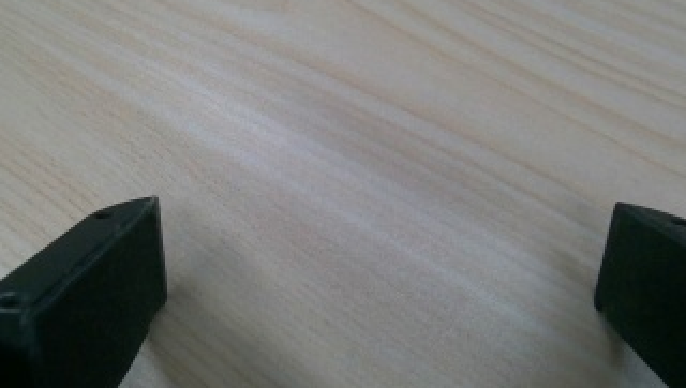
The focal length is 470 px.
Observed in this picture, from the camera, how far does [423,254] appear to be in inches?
4.08

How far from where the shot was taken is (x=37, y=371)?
5.4 cm

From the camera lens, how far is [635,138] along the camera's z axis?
0.118 m

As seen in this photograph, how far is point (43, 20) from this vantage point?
0.133 metres

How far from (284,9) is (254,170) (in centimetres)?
5.5

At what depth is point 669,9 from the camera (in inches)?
5.46

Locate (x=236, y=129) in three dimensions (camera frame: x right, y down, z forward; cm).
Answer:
(-2.7, -1.6, 11.7)

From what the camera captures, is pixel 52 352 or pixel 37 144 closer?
pixel 52 352

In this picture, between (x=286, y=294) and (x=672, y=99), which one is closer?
(x=286, y=294)

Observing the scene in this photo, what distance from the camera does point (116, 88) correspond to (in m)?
0.123

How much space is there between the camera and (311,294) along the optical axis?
0.326ft

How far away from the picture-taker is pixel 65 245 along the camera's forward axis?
0.218 feet

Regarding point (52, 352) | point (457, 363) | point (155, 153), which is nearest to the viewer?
point (52, 352)

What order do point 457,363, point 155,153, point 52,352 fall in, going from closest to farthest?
1. point 52,352
2. point 457,363
3. point 155,153

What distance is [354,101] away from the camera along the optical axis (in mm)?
122

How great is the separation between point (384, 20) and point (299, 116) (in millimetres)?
42

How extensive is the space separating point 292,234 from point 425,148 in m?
0.039

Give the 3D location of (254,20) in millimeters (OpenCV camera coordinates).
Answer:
(-26, -51, 134)

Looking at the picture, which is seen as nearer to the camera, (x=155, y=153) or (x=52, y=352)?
(x=52, y=352)

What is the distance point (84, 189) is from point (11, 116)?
0.032 meters

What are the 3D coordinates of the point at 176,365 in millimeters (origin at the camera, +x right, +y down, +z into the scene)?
(-33, 34, 93)

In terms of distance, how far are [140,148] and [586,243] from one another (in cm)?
10.8

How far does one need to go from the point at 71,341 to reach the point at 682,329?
83 millimetres
